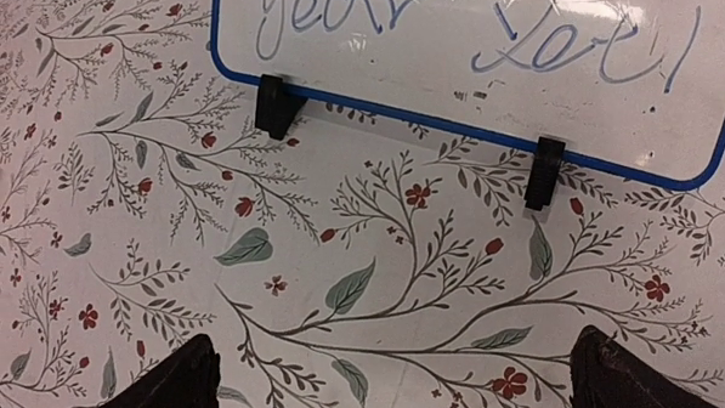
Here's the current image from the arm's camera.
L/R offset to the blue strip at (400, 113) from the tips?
right by 0.5 centimetres

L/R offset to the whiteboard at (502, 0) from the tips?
right by 5.1 centimetres

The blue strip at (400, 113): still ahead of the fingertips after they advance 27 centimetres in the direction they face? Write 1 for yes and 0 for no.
0

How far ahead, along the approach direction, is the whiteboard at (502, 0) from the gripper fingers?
12.8 centimetres

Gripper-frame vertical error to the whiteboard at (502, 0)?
up by 7.2 centimetres

